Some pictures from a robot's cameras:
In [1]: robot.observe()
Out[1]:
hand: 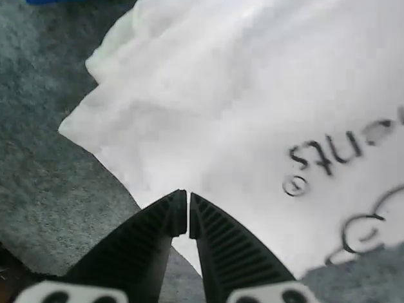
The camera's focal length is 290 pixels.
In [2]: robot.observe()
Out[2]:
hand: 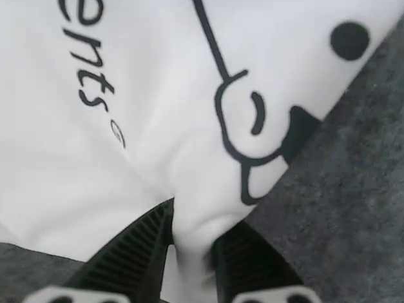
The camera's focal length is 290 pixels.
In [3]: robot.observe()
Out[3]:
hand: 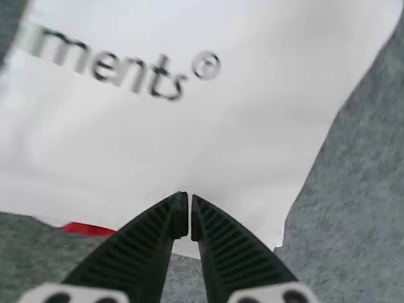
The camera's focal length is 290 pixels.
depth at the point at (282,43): 19.7 cm
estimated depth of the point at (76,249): 20.4 cm
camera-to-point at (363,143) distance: 23.4 cm
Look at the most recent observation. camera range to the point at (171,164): 20.0 cm
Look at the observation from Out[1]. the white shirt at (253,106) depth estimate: 15.0 cm
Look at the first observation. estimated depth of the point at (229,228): 10.7 cm
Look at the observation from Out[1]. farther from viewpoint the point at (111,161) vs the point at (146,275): the point at (111,161)
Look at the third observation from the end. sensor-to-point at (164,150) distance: 16.8 cm
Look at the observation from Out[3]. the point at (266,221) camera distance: 23.2 cm
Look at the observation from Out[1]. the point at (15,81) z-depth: 15.3 cm
